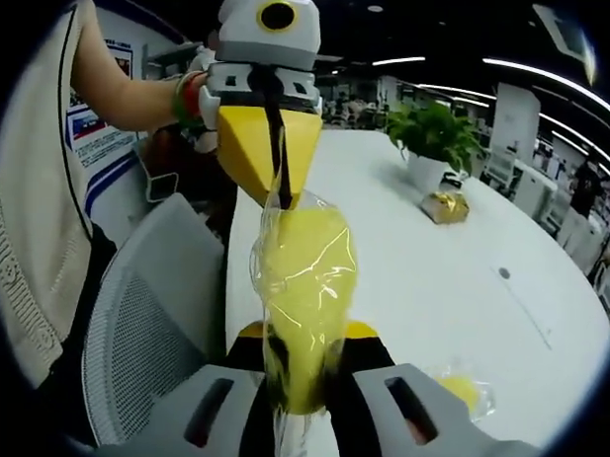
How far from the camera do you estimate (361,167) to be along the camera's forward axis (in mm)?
853

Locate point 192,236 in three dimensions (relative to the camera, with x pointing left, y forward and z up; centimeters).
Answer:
(20.5, 34.1, -1.5)

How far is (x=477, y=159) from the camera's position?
2856 millimetres

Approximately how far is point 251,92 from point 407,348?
340 millimetres

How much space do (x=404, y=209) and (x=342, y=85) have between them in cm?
553.4

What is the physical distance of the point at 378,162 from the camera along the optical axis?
0.928 m

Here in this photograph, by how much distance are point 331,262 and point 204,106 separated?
0.100 m

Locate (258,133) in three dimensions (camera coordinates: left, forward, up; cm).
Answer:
(1.7, 7.1, 3.5)

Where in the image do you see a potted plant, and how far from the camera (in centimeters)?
(431, 140), 51.9 centimeters

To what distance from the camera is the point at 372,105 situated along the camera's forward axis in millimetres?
4423

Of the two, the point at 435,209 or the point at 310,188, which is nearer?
the point at 435,209

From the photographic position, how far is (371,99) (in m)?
4.655

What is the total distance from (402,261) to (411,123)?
0.471 meters

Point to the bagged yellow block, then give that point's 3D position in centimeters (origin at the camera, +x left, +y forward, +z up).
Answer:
(303, 288), at (0.1, 6.8, -2.0)

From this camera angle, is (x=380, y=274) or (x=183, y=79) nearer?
(x=183, y=79)

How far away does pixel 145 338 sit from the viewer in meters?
0.164

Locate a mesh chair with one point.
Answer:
(139, 328)

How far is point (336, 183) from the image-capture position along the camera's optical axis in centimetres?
70.9

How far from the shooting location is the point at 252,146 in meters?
0.068

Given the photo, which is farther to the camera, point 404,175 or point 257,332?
point 404,175
